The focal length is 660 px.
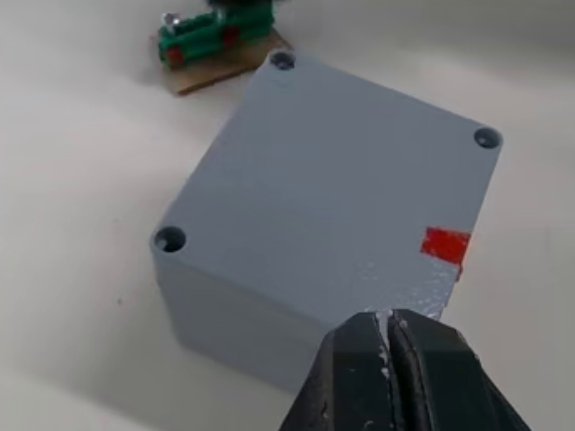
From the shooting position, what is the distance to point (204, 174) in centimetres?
17.1

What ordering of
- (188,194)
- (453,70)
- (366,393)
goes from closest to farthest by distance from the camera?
1. (366,393)
2. (188,194)
3. (453,70)

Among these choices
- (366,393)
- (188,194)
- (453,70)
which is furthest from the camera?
(453,70)

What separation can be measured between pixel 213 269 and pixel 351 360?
3.33 inches

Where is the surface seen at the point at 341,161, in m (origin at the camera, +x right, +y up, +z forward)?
(0.015, 0.014, 0.176)

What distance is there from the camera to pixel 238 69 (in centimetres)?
26.0

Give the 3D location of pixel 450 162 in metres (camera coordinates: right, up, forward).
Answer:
(0.044, 0.014, 0.178)

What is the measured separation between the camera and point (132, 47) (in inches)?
10.46

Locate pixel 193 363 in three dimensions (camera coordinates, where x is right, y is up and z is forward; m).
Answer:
(-0.028, -0.045, 0.197)

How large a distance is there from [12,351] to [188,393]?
0.177 feet

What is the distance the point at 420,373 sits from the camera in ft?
0.233

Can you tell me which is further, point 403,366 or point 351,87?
point 351,87

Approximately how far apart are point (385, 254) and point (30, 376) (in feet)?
0.362

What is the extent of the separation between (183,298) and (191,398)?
37mm

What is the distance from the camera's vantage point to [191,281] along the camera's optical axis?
0.161 m

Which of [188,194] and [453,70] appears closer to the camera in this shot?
[188,194]

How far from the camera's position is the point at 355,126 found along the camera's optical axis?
0.182 meters

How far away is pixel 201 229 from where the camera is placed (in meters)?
0.161

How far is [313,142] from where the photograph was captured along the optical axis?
17.9cm

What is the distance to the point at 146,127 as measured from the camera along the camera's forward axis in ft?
0.803

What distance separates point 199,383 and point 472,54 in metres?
0.178

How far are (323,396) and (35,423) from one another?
0.465 ft
